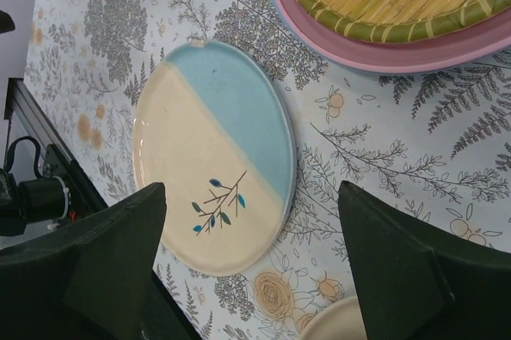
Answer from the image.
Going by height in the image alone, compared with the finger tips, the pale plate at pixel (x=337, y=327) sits lower.
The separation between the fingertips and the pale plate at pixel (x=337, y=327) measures 0.14 meters.
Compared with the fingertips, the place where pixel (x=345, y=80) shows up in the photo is higher.
